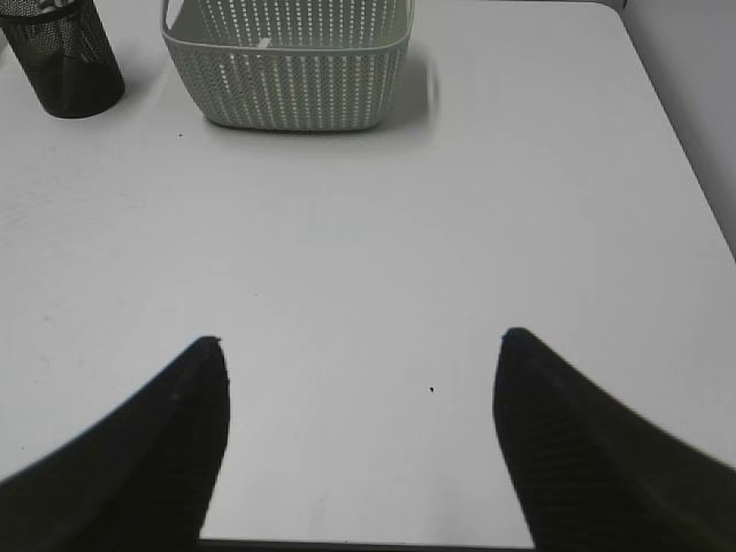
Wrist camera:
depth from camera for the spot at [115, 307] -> About 39.8 centimetres.
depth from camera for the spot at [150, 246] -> About 43.2 centimetres.
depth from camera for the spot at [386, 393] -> About 35.7 centimetres.
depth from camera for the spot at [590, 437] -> About 7.9 centimetres.
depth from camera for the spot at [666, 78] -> About 57.3 centimetres.
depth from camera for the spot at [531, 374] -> About 9.9 centimetres.
